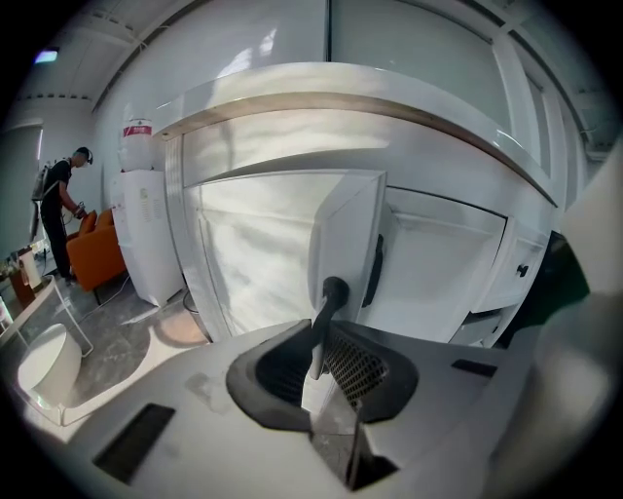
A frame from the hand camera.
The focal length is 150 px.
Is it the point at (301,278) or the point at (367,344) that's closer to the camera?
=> point at (367,344)
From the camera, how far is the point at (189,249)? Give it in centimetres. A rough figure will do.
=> 22
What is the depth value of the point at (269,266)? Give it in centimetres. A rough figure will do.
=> 23
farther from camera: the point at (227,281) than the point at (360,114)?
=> Yes.
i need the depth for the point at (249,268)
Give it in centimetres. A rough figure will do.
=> 23
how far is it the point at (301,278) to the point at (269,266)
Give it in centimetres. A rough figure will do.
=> 5
